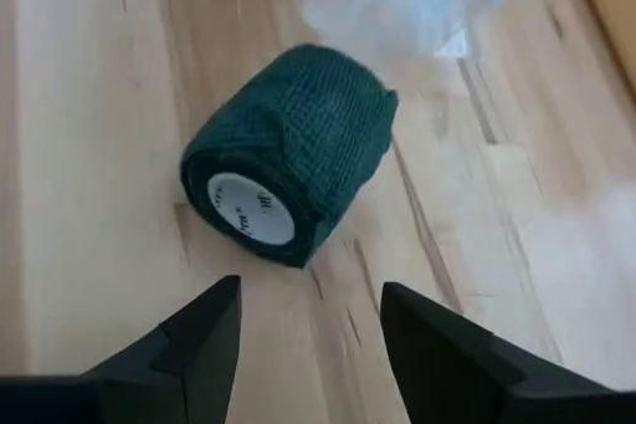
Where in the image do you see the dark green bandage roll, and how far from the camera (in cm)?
(288, 148), 10.1 centimetres
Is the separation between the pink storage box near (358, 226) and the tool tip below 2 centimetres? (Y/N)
no pink storage box in view
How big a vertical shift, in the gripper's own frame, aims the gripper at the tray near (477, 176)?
not in frame
